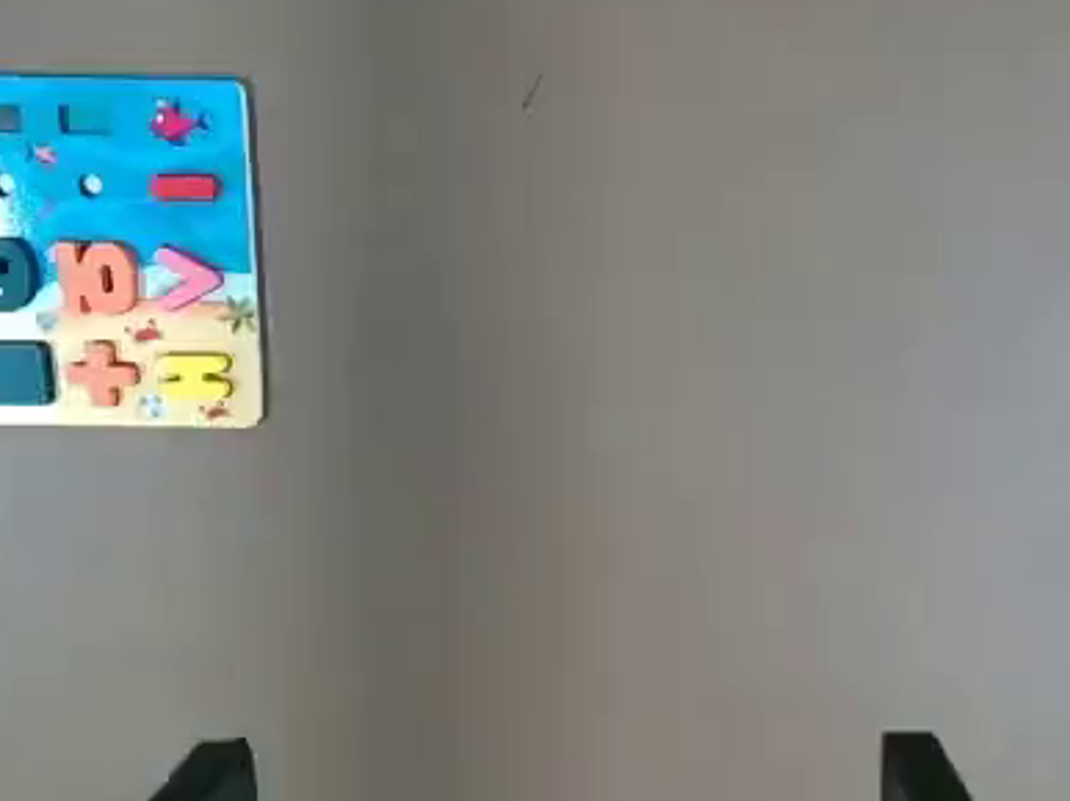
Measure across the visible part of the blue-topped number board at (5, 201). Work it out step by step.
Real span: about 17.9 cm
Opposite edges: (2, 424), (8, 76)
Apparent span = sqrt((8 - 2)^2 + (424 - 76)^2) = 348 px
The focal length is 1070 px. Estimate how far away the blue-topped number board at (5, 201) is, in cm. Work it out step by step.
Depth = focal length * real span / apparent span = 1070 * 17.9 / 348 = 55.0 cm
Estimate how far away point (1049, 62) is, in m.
0.524
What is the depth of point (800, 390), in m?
0.560
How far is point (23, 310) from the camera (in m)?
0.547
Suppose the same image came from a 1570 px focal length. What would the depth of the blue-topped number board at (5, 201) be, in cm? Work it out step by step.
Depth = focal length * real span / apparent span = 1570 * 17.9 / 348 = 80.8 cm
